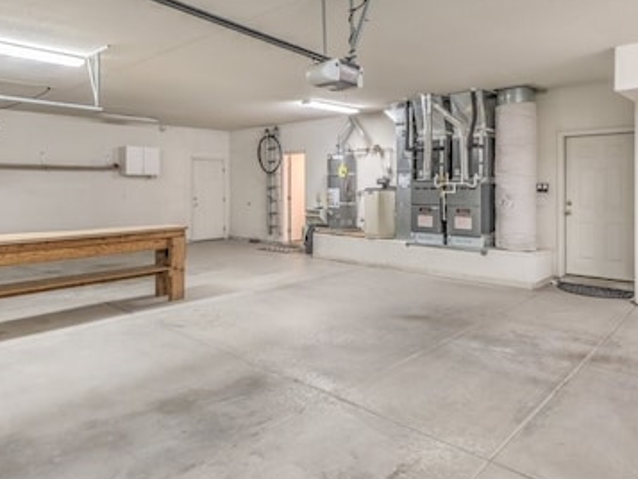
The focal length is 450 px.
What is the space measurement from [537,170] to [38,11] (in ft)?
19.6

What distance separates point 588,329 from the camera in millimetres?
4133

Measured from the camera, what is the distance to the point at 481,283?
603 cm

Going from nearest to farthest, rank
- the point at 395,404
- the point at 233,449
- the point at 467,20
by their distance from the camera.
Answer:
the point at 233,449
the point at 395,404
the point at 467,20

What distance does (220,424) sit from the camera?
8.20 ft

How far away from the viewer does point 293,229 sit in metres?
10.1

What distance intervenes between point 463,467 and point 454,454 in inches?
3.6

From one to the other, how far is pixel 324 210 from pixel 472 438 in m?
6.40

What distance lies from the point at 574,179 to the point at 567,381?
12.5 ft

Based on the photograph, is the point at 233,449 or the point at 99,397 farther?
the point at 99,397

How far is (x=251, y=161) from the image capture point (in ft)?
33.8

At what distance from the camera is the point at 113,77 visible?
17.5ft

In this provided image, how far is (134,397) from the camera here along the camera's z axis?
9.20ft

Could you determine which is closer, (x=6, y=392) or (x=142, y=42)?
(x=6, y=392)

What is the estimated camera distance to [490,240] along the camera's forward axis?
625cm

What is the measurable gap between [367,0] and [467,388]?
255cm

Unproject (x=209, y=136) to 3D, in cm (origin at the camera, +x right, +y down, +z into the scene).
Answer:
(-257, -246, 1037)

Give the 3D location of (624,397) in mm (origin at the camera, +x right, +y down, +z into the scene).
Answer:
(1820, 921, 2856)

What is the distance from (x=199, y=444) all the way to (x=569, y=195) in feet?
18.5

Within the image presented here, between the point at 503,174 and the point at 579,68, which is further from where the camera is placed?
the point at 503,174

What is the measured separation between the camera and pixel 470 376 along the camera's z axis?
3.14 meters

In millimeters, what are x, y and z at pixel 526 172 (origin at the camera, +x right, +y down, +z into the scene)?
(2651, -894, 5815)

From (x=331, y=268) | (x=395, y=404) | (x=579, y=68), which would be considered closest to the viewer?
(x=395, y=404)
